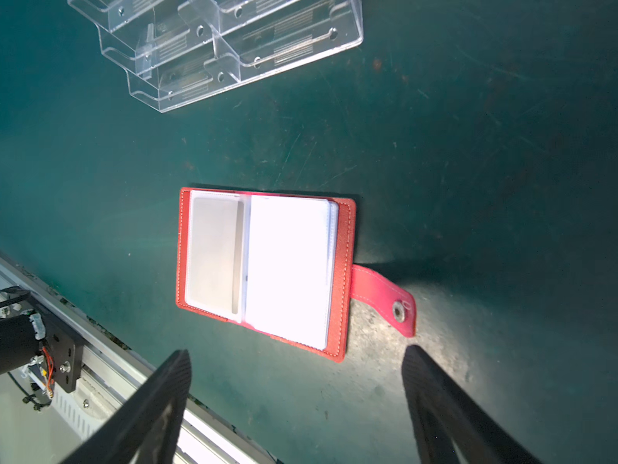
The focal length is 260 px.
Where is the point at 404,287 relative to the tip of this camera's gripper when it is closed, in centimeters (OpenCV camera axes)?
(6.8, -1.5, 7.5)

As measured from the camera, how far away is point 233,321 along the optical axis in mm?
215

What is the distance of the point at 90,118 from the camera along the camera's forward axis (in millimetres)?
287

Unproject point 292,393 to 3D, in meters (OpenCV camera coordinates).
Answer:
(-0.014, 0.116, 0.204)

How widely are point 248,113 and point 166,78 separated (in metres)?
0.106

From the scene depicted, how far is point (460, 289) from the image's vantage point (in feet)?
0.528

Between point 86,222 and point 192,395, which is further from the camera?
point 86,222

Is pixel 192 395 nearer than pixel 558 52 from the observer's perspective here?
No

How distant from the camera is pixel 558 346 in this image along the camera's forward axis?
147mm

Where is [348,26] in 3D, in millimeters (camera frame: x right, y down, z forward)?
(26, -130, 175)

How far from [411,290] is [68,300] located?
41.8cm

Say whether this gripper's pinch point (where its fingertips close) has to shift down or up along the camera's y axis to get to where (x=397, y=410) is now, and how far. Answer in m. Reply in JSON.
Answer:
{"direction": "down", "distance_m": 0.059}

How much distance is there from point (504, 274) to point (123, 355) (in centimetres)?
36.3

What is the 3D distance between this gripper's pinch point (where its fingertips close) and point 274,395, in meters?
0.138

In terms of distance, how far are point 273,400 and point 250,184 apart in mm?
164

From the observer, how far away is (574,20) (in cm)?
13.8

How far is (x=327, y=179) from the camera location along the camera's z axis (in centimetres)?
18.6

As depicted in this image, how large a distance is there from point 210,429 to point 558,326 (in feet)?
0.881

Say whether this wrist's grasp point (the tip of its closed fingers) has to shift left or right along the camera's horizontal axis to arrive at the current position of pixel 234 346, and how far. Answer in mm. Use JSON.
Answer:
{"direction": "left", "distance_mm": 57}

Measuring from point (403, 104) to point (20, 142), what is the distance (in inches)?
21.55

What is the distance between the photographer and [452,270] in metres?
0.162

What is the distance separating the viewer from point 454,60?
6.15 inches

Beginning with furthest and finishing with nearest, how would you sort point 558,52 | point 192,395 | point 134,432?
point 192,395 → point 558,52 → point 134,432

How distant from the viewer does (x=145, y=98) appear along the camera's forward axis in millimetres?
242

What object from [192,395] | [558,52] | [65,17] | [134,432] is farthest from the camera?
[65,17]

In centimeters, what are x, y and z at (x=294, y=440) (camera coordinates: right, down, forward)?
(-1.2, 15.0, 20.5)
